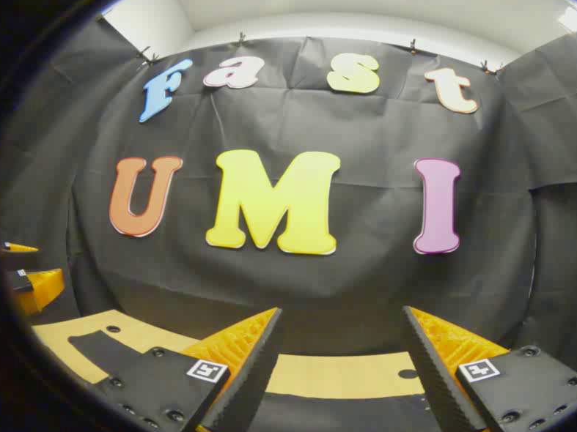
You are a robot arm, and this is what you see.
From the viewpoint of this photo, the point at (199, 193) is 66.2 cm away.
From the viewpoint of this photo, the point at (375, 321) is 56.2 cm away.
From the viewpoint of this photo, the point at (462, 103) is 63.2 cm away.
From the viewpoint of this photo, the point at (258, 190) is 63.9 cm away.
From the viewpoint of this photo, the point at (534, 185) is 50.7 cm away.
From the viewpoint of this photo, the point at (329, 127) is 65.7 cm away.
